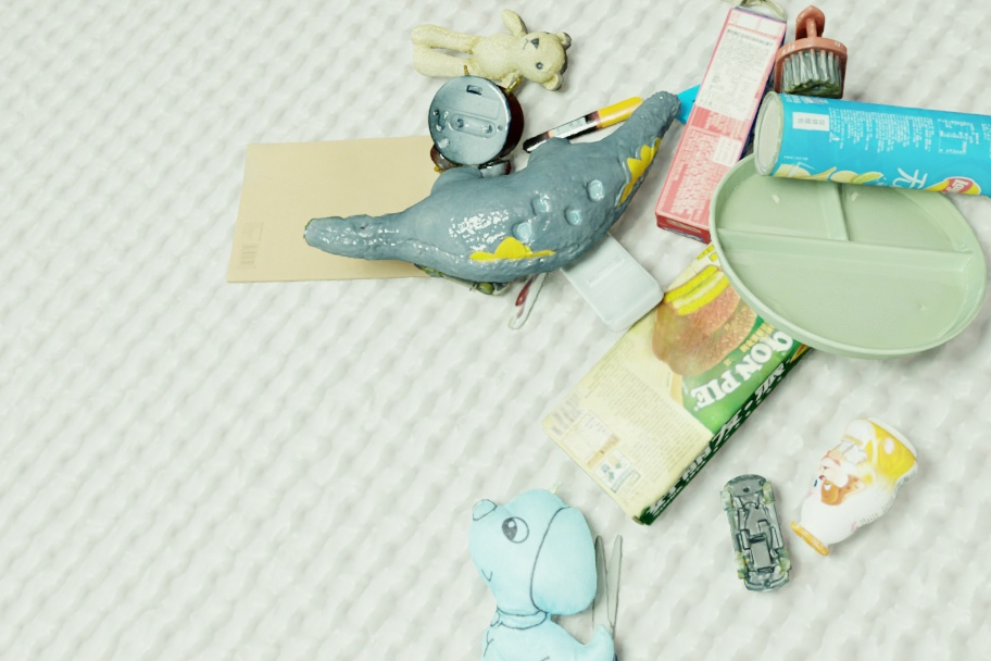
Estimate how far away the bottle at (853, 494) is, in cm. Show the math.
Edges: (896, 430), (809, 546)
Physical size ≈ 11.2 cm
Size in pixels = √((896 - 809)² + (546 - 430)²) = 145 px
Focal length ≈ 1000 px
Depth = focal length · physical size / size in pixels = 1000 · 11.2 / 145 = 77.2 cm
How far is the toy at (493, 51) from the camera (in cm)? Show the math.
Edges: (411, 32), (567, 61)
Physical size ≈ 15.5 cm
Size in pixels = √((567 - 411)² + (61 - 32)²) = 159 px
Depth = focal length · physical size / size in pixels = 1000 · 15.5 / 159 = 97.5 cm
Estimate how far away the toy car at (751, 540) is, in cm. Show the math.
Edges: (744, 474), (768, 589)
Physical size ≈ 9.2 cm
Size in pixels = √((768 - 744)² + (589 - 474)²) = 117 px
Depth = focal length · physical size / size in pixels = 1000 · 9.2 / 117 = 78.6 cm
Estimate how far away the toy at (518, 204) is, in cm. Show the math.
Edges: (304, 240), (678, 102)
Physical size ≈ 34.7 cm
Size in pixels = √((678 - 304)² + (240 - 102)²) = 399 px
Depth = focal length · physical size / size in pixels = 1000 · 34.7 / 399 = 87.0 cm
